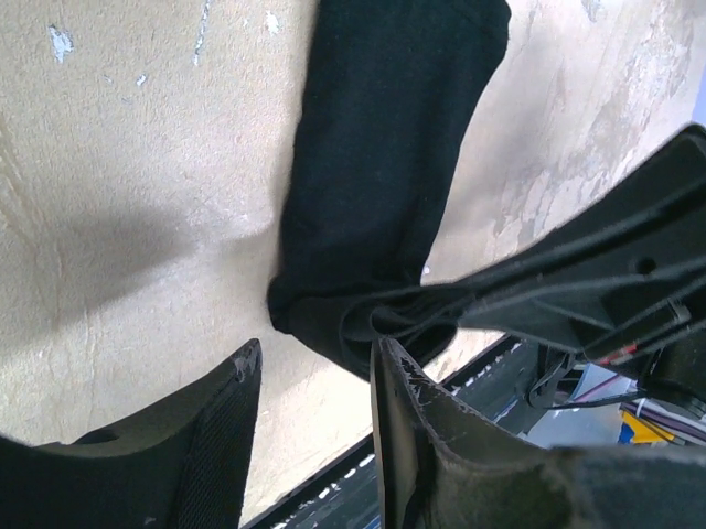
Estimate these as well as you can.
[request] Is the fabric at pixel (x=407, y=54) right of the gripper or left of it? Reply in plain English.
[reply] Measured against the claw, the fabric at pixel (x=407, y=54) lies right.
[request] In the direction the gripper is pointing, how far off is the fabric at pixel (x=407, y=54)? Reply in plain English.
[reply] Moving straight along its axis, the tool tip reaches the level of the fabric at pixel (x=407, y=54) after 5.1in.
